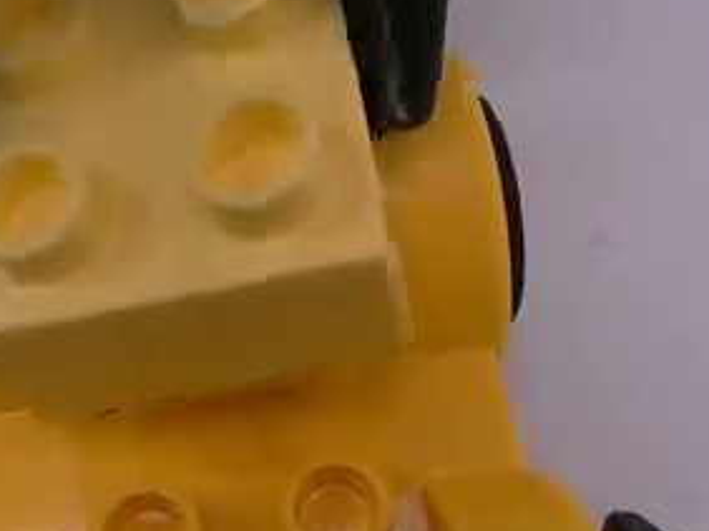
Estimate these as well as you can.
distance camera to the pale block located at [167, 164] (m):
0.07
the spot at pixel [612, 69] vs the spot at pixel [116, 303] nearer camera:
spot at pixel [116, 303]
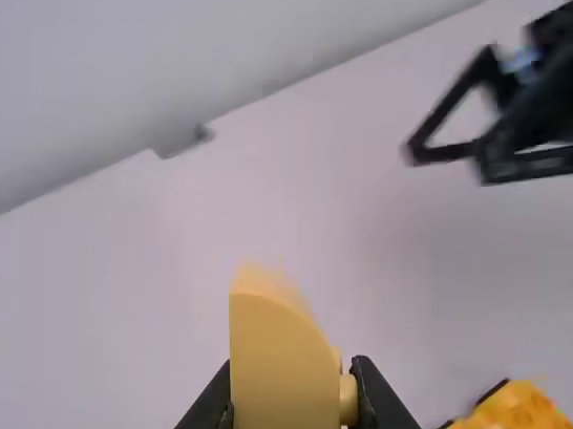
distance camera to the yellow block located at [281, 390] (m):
0.08
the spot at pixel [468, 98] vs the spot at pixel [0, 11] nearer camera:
spot at pixel [0, 11]
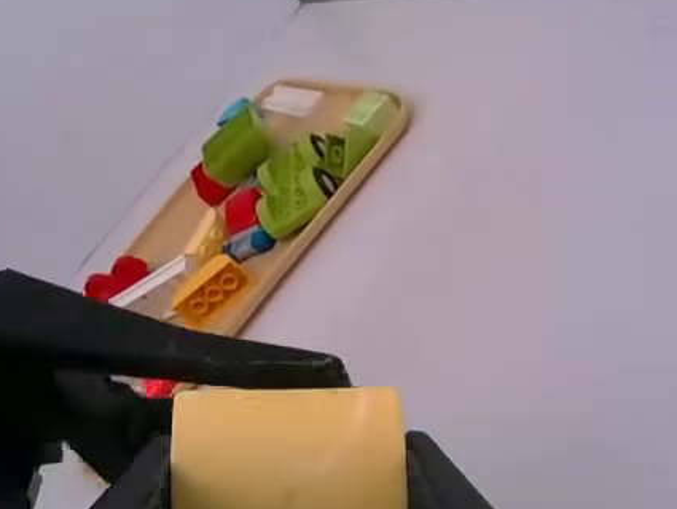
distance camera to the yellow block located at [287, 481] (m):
0.08
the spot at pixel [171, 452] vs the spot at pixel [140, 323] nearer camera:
spot at pixel [171, 452]
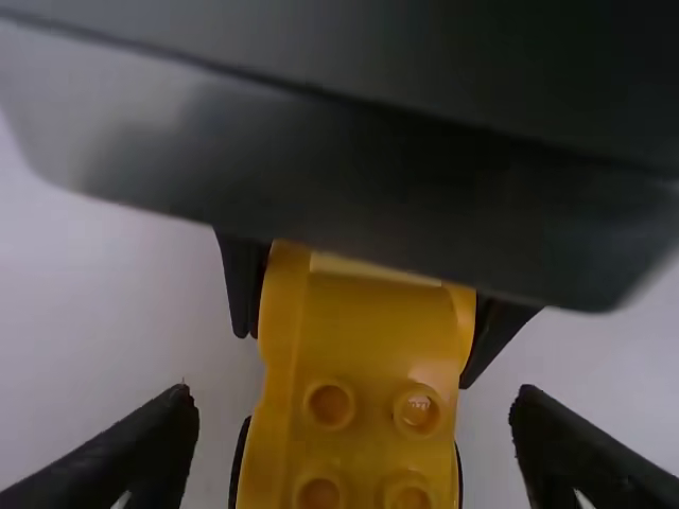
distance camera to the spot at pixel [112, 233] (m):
0.13
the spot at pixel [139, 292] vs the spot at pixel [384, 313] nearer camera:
spot at pixel [384, 313]
